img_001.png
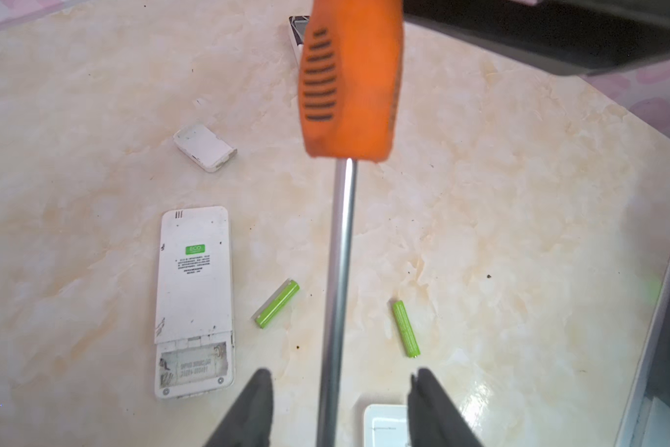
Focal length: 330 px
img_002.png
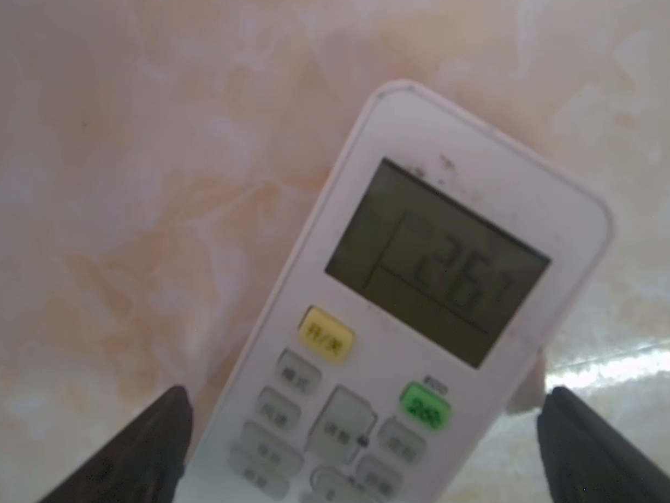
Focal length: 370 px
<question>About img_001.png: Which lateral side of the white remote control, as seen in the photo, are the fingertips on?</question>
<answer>right</answer>
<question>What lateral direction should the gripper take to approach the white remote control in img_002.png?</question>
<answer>right</answer>
